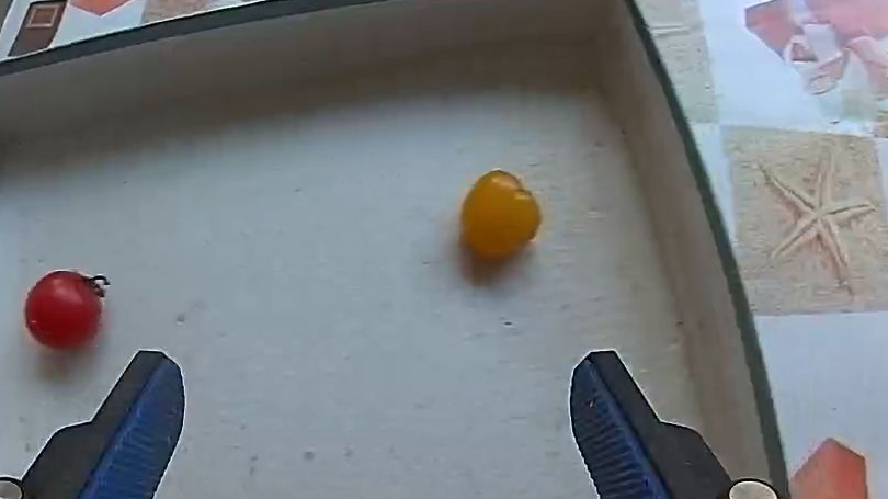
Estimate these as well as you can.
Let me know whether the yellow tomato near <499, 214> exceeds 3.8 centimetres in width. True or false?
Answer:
False.
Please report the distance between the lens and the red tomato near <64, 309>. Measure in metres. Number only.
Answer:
0.168
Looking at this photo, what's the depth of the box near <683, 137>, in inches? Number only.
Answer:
6.4
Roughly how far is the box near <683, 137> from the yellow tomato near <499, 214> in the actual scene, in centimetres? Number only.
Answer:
5.2
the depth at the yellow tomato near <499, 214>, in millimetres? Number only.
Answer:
172
